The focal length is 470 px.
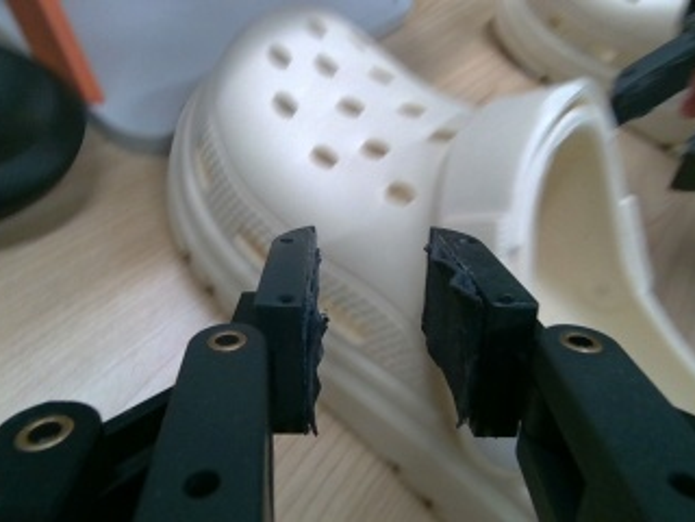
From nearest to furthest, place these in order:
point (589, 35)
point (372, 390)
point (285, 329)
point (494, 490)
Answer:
point (285, 329) → point (494, 490) → point (372, 390) → point (589, 35)

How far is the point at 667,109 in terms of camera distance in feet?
1.09

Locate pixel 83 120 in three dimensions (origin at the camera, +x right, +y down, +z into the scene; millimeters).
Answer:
(-100, -53, 172)

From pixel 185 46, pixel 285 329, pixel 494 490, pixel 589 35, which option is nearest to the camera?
pixel 285 329

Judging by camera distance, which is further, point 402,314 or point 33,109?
point 33,109

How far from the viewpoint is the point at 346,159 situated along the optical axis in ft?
0.49

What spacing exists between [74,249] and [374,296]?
110 mm

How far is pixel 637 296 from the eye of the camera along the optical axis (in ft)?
0.61

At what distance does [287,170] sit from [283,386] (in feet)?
0.28

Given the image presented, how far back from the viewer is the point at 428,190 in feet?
0.47

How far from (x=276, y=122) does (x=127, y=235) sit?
0.07 meters

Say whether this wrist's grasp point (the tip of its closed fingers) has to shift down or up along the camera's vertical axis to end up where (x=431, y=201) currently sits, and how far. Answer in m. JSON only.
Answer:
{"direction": "up", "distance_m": 0.024}

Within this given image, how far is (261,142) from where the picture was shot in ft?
0.49

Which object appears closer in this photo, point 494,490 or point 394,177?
point 494,490

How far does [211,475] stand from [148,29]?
9.44 inches

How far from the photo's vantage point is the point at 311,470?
5.93 inches

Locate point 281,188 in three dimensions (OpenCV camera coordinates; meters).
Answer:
(-0.021, -0.023, 0.145)

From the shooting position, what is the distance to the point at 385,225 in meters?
0.14

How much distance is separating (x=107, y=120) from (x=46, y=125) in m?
0.03

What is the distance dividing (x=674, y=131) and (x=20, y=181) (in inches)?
15.53

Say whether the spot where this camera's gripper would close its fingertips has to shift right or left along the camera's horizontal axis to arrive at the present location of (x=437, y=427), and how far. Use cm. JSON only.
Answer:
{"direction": "right", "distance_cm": 2.0}

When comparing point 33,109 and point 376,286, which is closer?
point 376,286

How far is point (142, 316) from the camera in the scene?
0.16m

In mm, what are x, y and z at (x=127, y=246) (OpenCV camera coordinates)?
(-82, -5, 169)

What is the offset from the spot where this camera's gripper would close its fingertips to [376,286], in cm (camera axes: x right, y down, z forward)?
(0.3, 0.0, 1.6)

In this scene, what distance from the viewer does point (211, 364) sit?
0.07 metres

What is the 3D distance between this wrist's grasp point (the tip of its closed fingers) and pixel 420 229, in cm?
3.2
